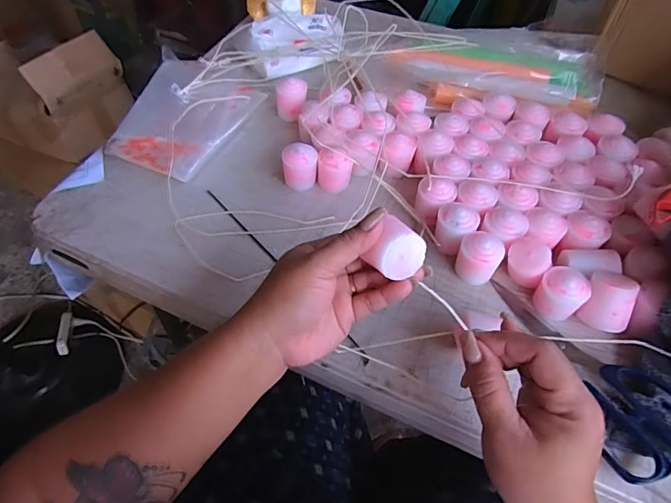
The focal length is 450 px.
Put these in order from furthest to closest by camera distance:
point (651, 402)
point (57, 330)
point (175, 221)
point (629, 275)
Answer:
1. point (57, 330)
2. point (175, 221)
3. point (629, 275)
4. point (651, 402)

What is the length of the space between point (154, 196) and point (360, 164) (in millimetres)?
227

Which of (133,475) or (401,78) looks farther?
(401,78)

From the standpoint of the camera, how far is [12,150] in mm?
1376

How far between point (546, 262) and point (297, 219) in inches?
9.42

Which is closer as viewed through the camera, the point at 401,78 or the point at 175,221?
the point at 175,221

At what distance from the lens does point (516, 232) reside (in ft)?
1.41

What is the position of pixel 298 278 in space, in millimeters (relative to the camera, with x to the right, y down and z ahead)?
(-24, 18, 291)

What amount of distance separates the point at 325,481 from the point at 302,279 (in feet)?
0.97

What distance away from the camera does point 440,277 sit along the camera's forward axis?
442 mm

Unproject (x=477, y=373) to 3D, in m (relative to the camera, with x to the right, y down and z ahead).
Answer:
(0.084, 0.072, 0.276)

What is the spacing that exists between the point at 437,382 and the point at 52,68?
1232mm

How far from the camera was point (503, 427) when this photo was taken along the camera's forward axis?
0.861 ft

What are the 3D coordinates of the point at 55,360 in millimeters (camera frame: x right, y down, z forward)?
(-698, 273, 1080)

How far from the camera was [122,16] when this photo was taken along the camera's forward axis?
6.106ft

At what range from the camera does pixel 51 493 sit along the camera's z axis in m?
0.26

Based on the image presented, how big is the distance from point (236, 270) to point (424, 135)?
0.25 meters

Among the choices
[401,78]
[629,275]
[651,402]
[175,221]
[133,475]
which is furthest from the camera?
[401,78]

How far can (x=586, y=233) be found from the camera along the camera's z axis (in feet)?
1.42

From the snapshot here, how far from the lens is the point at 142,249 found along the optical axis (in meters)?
0.45

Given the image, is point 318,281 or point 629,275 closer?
point 318,281

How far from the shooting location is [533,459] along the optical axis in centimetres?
25.6

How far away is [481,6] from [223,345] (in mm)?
1184
